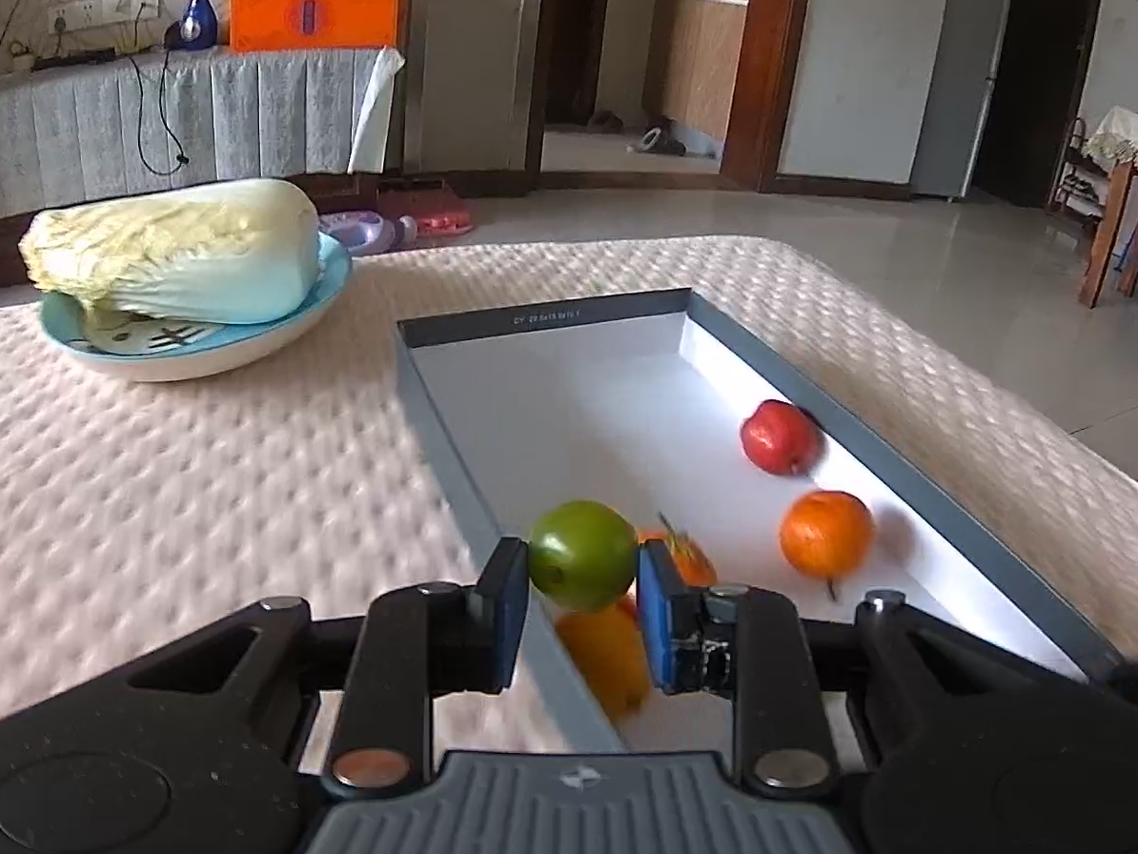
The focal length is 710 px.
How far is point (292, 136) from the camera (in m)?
1.50
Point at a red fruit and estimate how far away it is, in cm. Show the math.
Position in the image: (783, 443)
Edges: (760, 467), (803, 413)
Apparent span = √((803 − 760)² + (467 − 413)²) = 69 px
Physical span ≈ 3.2 cm
Depth = focal length × physical span / apparent span = 710 × 3.2 / 69 = 32.9 cm
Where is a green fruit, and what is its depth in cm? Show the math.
Position in the image: (582, 547)
Edges: (583, 500), (583, 610)
Apparent span = 610 − 500 = 110 px
Physical span ≈ 2.3 cm
Depth = focal length × physical span / apparent span = 710 × 2.3 / 110 = 14.8 cm
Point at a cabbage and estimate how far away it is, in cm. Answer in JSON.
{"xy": [228, 254], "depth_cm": 35.0}
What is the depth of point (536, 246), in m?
0.56
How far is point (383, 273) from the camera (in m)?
0.48
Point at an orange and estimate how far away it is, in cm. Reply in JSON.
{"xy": [825, 530], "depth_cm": 25.6}
